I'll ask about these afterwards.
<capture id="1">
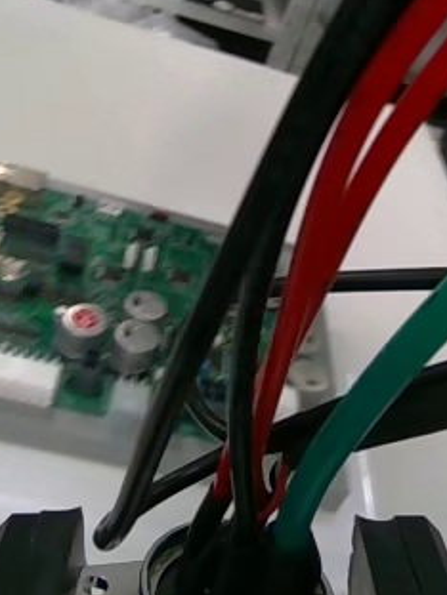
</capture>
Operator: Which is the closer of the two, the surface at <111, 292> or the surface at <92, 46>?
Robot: Should be the surface at <111, 292>.
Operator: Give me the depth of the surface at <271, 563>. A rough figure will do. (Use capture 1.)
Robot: Its depth is about 9 cm.
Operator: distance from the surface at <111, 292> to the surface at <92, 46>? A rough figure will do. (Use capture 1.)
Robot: Just about 62 cm.
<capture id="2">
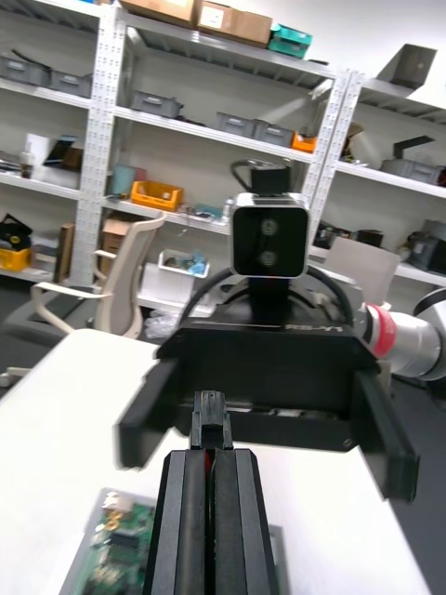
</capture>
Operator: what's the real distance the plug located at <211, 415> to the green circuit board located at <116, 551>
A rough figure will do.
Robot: Just about 28 cm.
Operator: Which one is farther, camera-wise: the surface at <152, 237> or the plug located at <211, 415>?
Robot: The surface at <152, 237>.
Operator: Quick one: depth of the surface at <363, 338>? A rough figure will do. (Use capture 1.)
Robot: The surface at <363, 338> sits about 62 cm away.
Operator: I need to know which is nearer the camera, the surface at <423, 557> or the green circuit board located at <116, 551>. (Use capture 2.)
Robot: The green circuit board located at <116, 551> is nearer the lens.
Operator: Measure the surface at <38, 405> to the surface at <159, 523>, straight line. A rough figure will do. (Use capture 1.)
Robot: 9 cm or so.
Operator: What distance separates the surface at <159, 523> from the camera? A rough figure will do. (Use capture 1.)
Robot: Its depth is about 35 cm.
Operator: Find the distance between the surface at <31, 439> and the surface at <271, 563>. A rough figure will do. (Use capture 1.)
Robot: They're about 22 cm apart.
